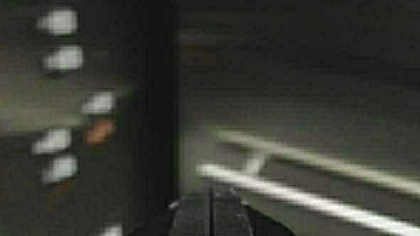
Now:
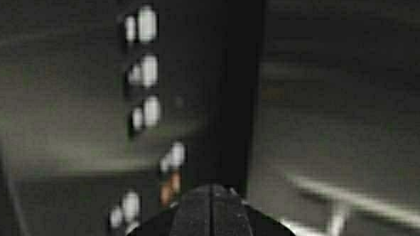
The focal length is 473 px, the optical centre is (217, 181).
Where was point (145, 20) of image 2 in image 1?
out of view
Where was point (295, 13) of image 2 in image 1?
out of view
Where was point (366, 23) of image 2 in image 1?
out of view
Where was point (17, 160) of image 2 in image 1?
out of view
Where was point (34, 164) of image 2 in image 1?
out of view
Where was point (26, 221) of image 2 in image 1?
out of view
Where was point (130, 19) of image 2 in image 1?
out of view
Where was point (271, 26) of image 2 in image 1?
out of view
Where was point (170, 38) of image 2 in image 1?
out of view
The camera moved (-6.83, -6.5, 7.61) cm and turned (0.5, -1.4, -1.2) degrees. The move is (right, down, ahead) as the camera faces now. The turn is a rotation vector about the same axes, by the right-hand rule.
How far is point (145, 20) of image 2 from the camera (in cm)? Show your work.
Match in image 1: out of view, so can't triangulate
Estimated depth ≈ 33.2 cm
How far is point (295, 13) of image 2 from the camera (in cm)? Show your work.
Match in image 1: out of view, so can't triangulate
Estimated depth ≈ 43.2 cm
